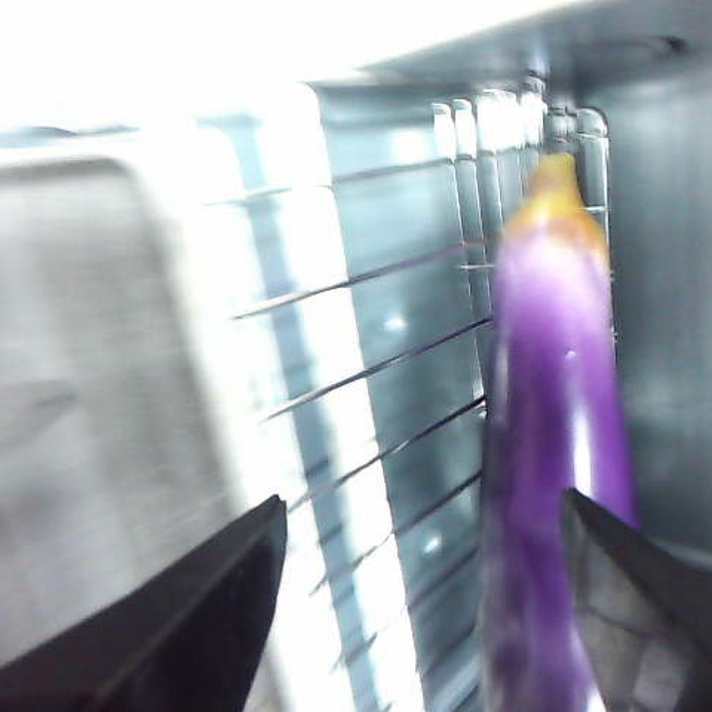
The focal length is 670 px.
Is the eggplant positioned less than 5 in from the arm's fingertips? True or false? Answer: true
